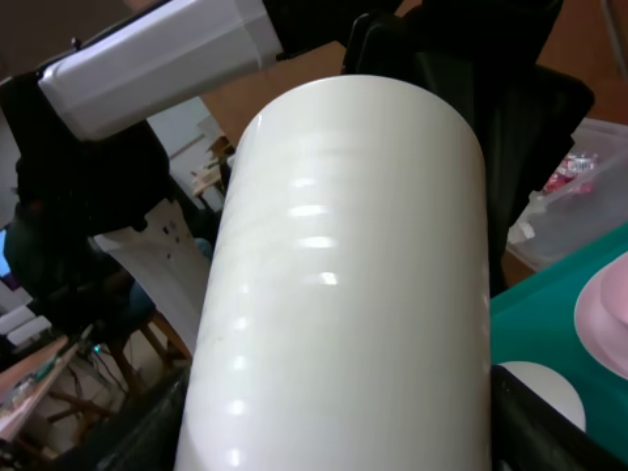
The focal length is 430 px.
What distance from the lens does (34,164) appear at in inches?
12.93

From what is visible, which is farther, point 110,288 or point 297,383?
point 110,288

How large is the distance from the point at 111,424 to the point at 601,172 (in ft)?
1.879

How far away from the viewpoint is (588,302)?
44.9 centimetres

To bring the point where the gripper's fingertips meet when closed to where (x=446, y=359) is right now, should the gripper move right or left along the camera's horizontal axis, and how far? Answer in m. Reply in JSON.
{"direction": "right", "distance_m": 0.018}

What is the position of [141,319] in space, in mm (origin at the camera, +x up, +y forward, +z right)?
(-357, 1829, -725)

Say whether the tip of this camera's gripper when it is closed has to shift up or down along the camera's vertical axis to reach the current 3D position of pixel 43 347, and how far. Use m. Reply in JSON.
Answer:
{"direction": "down", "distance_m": 0.461}

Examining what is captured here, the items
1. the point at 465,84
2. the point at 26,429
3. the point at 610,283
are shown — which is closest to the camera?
the point at 465,84

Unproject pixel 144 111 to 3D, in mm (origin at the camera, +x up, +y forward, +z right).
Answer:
(86, 300, -117)

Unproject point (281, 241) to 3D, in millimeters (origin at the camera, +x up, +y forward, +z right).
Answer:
(-1, 78, -6)

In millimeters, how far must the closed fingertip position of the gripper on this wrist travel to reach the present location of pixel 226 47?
221

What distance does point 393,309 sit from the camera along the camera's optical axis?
0.236ft

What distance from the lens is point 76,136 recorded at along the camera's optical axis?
1.055 feet

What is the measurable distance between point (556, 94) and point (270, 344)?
0.152 metres

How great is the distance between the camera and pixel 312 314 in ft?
0.233

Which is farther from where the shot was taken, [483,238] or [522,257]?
[522,257]

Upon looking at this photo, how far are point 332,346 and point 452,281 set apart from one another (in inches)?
1.06

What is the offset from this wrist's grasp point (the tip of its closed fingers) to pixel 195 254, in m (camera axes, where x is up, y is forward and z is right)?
(0.016, 0.325, -0.119)

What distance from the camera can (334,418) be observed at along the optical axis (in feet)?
0.211

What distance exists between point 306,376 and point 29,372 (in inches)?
82.58

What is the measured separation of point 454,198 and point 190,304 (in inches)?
14.17

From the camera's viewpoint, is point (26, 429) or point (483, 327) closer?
point (483, 327)

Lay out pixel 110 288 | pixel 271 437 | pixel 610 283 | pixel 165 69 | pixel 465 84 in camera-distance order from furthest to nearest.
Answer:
pixel 110 288 → pixel 610 283 → pixel 165 69 → pixel 465 84 → pixel 271 437

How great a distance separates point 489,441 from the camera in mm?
77

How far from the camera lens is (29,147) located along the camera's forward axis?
1.049ft

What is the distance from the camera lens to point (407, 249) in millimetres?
77

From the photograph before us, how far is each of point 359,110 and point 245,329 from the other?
1.93 inches
